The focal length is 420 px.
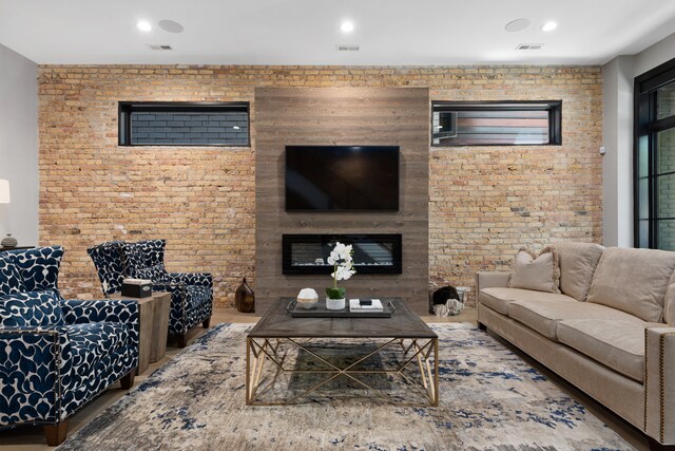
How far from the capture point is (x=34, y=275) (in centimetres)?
257

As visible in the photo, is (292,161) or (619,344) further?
(292,161)

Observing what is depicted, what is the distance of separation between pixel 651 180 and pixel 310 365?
4.78 metres

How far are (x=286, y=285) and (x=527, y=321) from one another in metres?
2.75

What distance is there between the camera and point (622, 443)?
6.88 feet

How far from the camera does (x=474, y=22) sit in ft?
14.4

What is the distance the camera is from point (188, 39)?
4.77 metres

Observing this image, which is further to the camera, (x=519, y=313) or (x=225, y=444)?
(x=519, y=313)

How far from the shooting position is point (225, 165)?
5.54 metres

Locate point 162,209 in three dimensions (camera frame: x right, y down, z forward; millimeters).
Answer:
(-2307, -209, 5535)

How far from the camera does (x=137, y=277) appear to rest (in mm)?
3803

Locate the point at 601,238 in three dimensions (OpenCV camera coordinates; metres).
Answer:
(3.52, 0.17, 5.58)

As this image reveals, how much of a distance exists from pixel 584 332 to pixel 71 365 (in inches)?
114

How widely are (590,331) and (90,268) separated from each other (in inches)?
224

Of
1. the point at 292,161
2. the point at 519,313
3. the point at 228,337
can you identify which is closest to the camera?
the point at 519,313

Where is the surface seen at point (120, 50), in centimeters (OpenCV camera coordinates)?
(-261, -211, 505)

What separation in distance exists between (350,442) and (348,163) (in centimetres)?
344

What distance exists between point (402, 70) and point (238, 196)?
2.75 meters

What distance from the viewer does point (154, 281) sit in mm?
3996

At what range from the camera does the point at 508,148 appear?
5.59m

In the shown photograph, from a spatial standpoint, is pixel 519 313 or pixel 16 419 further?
pixel 519 313

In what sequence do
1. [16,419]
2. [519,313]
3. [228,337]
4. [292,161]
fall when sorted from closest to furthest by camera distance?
[16,419] → [519,313] → [228,337] → [292,161]

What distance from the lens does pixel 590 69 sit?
18.4 feet
